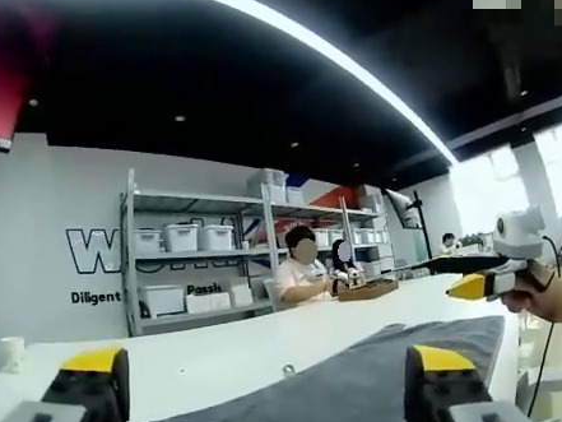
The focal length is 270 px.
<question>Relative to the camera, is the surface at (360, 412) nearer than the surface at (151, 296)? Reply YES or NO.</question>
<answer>YES</answer>
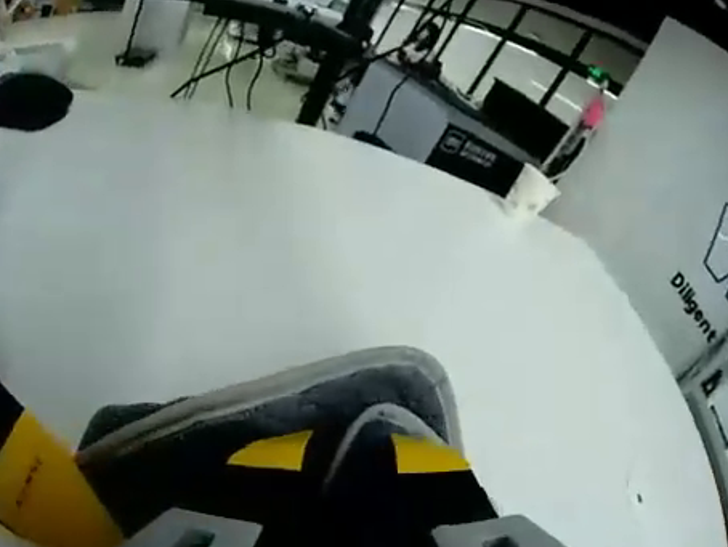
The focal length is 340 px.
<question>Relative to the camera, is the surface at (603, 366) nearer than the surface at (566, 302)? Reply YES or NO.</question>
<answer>YES</answer>
